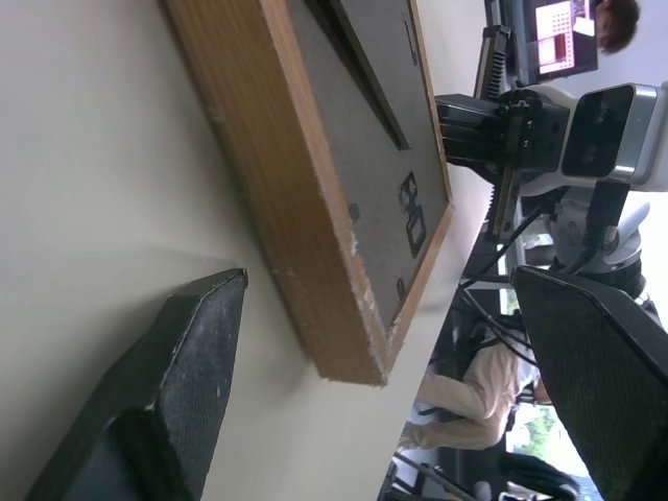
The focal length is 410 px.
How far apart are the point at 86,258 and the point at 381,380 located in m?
0.08

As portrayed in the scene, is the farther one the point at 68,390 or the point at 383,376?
the point at 383,376

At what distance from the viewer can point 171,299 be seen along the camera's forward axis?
0.245 feet

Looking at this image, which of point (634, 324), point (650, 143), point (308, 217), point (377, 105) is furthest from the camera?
point (650, 143)

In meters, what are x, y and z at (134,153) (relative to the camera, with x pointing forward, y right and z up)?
(0.081, -0.040, 0.020)

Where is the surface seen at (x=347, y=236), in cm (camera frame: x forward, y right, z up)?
(9.9, 0.3, 0.4)

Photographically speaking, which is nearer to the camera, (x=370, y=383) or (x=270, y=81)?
(x=270, y=81)

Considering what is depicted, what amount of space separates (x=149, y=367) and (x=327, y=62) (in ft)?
0.27

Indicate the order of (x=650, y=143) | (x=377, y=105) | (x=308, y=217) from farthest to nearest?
1. (x=650, y=143)
2. (x=377, y=105)
3. (x=308, y=217)

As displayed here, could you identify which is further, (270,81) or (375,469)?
(375,469)

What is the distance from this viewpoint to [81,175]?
7.4cm

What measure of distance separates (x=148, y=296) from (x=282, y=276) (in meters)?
0.04

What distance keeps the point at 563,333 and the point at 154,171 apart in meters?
0.09

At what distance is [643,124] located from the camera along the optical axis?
0.18 m

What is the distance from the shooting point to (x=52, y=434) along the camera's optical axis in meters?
0.07

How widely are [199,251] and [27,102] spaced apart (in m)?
0.04

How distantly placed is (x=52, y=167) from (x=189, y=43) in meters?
0.04

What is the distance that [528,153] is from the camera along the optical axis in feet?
0.72

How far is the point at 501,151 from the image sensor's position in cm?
22.5

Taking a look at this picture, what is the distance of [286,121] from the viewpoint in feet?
0.28

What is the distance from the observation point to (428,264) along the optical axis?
179 millimetres

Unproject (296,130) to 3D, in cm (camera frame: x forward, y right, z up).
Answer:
(8.6, -0.8, 2.5)

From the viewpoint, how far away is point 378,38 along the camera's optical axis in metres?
0.13
